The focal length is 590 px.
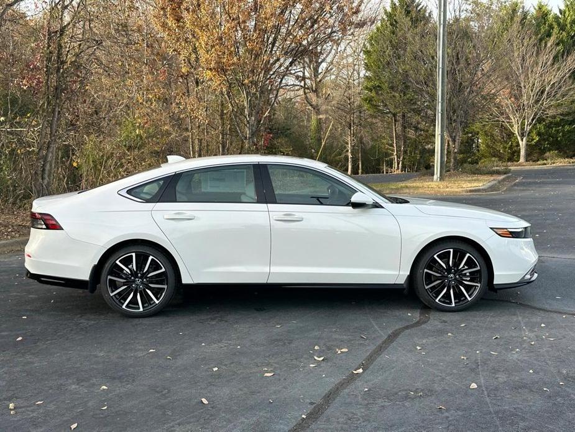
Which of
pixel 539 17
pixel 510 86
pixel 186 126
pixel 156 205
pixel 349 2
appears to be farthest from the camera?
pixel 539 17

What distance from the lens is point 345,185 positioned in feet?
18.8

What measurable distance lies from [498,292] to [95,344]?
14.2ft

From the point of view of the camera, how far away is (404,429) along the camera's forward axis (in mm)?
3414

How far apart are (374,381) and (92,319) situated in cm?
293

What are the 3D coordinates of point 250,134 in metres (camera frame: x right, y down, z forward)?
(-1.11, -2.44, 17.50)

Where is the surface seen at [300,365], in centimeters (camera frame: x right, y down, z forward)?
(10, 112, 439)

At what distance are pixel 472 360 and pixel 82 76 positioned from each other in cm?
977

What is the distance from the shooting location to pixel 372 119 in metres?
42.1

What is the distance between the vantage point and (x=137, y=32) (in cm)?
1606

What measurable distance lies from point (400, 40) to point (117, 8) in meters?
20.1

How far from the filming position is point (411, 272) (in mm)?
5734

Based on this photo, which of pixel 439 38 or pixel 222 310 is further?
pixel 439 38

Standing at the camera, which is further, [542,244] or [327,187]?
[542,244]

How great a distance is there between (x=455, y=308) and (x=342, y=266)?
1.18 meters

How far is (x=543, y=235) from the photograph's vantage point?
1020 centimetres

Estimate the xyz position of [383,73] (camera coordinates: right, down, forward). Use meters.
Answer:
(5.53, -8.21, 33.84)

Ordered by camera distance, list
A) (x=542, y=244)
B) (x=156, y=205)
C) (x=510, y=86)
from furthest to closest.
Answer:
1. (x=510, y=86)
2. (x=542, y=244)
3. (x=156, y=205)

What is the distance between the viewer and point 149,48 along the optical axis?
1677 centimetres

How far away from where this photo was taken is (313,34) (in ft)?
53.2

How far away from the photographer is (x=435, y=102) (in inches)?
1097

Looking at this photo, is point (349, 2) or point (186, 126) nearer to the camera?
point (349, 2)

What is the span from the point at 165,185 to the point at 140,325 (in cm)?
135
